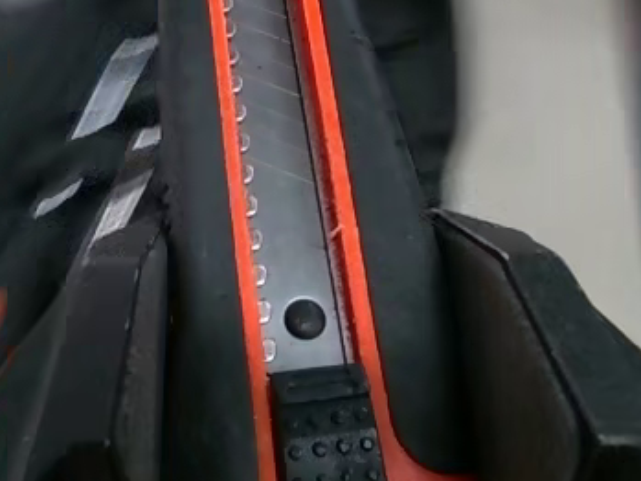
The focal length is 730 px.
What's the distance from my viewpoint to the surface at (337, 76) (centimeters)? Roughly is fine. 11 cm.
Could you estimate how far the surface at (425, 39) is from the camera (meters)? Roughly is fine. 0.25 m.
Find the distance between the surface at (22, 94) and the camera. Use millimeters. 222 mm.
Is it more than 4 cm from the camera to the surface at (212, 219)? Yes.
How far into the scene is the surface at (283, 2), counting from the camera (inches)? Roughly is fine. 5 in.
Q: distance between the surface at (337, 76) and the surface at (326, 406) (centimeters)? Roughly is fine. 5 cm.
